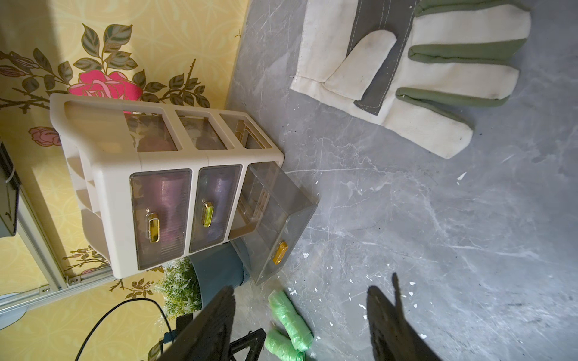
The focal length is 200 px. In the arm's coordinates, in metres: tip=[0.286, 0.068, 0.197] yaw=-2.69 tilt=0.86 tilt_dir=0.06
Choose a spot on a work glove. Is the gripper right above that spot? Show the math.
Work glove: pixel (407, 78)
Spot straight below the gripper: (425, 210)
Offset right in the image ≈ -0.028 m
Offset up in the image ≈ 0.131 m
Image right, in the arm's axes = (cos(yaw), sin(yaw)) = (cos(-2.69), sin(-2.69)) = (-0.900, -0.436)
Image up, in the arm's axes = (-sin(yaw), cos(yaw)) = (0.436, -0.900)
Move = offset right × image right + offset up × image up = -0.028 × (-0.900, -0.436) + 0.131 × (0.436, -0.900) = (0.082, -0.106) m
New position = tip + move = (0.286, 0.068) + (0.082, -0.106) = (0.368, -0.038) m
Distance to move = √(0.082² + (-0.106)²) = 0.134 m
Lined up (within 0.02 m)? 0.134 ≥ 0.02, so no
